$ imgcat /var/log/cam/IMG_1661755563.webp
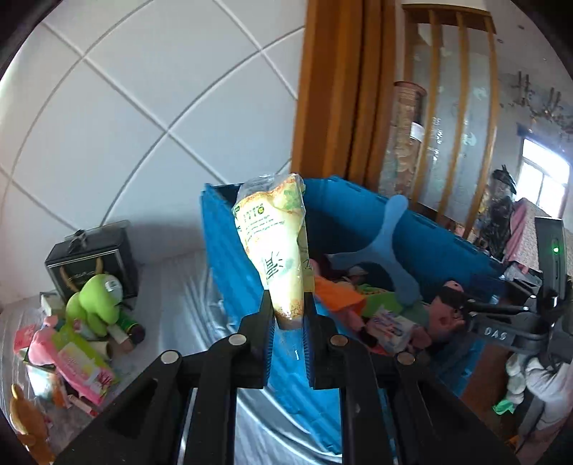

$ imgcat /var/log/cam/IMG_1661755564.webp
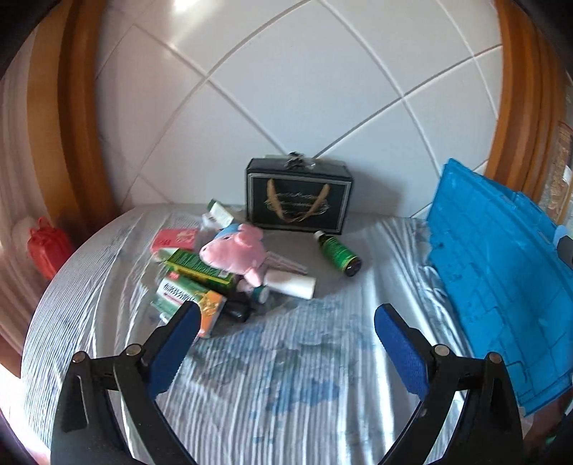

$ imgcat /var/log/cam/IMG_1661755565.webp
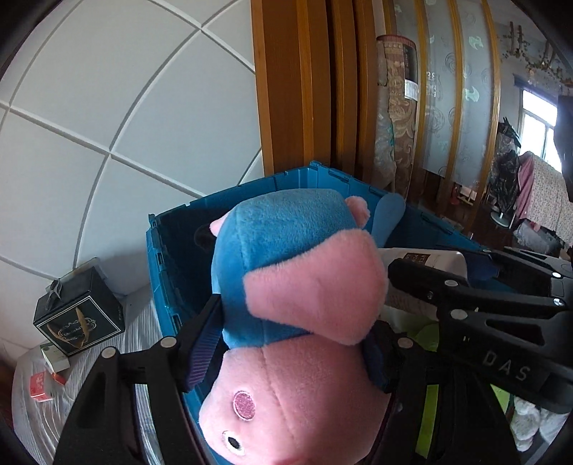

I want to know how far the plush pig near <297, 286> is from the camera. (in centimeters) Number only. 8.9
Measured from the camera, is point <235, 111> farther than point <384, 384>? yes
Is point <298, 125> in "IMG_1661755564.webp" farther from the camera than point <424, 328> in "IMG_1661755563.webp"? yes
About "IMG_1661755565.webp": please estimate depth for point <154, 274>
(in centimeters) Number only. 23.7
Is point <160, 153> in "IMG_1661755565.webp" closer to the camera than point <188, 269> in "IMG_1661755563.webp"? yes
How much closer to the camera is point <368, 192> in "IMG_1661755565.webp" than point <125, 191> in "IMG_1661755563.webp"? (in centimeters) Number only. 12.6
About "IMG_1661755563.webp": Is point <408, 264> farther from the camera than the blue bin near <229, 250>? yes
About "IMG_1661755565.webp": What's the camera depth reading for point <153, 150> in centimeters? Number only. 45.7
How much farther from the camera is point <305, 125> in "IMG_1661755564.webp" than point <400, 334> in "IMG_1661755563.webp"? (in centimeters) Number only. 26.5
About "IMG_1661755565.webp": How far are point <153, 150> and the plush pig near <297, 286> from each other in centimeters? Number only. 56.5
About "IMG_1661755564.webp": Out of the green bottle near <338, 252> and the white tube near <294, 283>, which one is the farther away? green bottle
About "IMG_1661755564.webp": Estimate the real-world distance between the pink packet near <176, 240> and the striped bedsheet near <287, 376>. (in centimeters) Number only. 38.2
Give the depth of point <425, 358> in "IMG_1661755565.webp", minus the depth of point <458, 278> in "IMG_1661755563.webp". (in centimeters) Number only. -28.8
